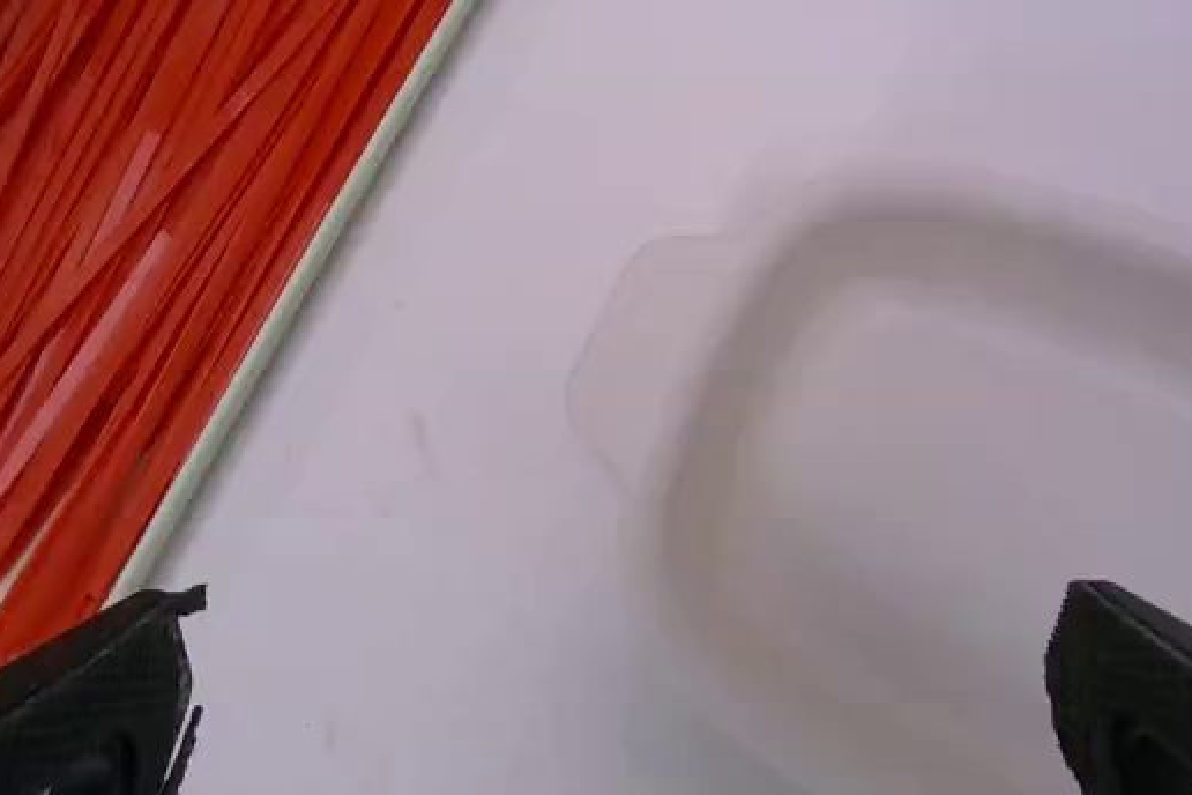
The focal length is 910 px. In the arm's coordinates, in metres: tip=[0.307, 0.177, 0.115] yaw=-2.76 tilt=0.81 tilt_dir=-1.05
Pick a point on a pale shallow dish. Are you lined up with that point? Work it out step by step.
Pale shallow dish: pixel (885, 412)
Spot straight below the gripper: (703, 637)
Error right in the picture ≈ 0.049 m
Error up in the picture ≈ 0.057 m
Picture right, in the arm's axes = (cos(yaw), sin(yaw)) = (cos(-2.76), sin(-2.76)) = (-0.928, -0.372)
Picture up, in the arm's axes = (-sin(yaw), cos(yaw)) = (0.372, -0.928)
Move = error right · picture right + error up · picture up = 0.049 · (-0.928, -0.372) + 0.057 · (0.372, -0.928) = (-0.024, -0.071) m
Goal = tip + move = (0.307, 0.177) + (-0.024, -0.071) = (0.283, 0.106) m
Distance to move = √((-0.024)² + (-0.071)²) = 0.075 m
Lined up (within 0.02 m)? 0.075 ≥ 0.02, so no
